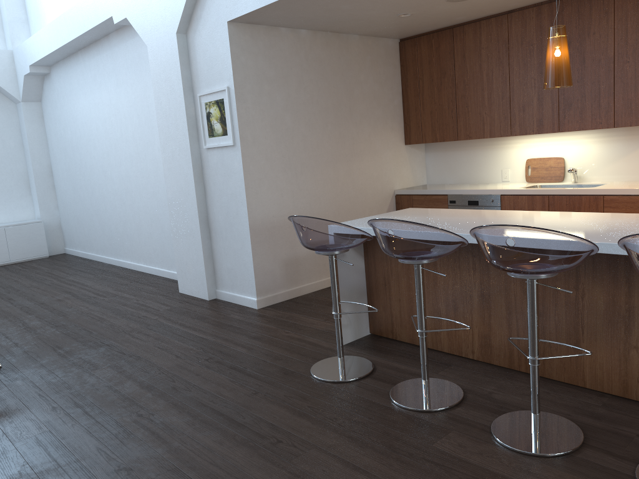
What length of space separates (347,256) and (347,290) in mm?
249

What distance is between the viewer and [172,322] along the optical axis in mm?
4850

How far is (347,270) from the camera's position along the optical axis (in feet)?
12.8

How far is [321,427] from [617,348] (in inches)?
60.8

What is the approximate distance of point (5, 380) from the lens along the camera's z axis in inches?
150

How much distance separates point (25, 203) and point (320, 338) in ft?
24.0

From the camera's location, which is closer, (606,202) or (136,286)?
(606,202)

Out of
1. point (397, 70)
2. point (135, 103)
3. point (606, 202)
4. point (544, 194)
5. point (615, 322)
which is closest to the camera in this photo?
point (615, 322)

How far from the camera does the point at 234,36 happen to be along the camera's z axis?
4697mm

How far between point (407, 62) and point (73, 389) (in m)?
4.61

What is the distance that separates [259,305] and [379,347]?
155 cm

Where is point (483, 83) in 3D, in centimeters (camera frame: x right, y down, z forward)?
(161, -154, 544)

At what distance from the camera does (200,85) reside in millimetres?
5107

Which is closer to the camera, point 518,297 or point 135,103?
point 518,297

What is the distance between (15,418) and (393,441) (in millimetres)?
2183

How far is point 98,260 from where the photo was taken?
836cm

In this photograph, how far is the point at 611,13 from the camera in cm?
451

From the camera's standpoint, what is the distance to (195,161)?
5290 millimetres

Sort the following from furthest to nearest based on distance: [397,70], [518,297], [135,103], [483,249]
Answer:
[135,103]
[397,70]
[518,297]
[483,249]

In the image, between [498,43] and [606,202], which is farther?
[498,43]

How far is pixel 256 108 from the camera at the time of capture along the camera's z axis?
489cm

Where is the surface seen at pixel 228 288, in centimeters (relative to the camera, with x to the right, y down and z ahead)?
(-88, 47, 536)

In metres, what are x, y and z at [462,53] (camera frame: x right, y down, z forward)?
(1.43, -1.87, 5.56)
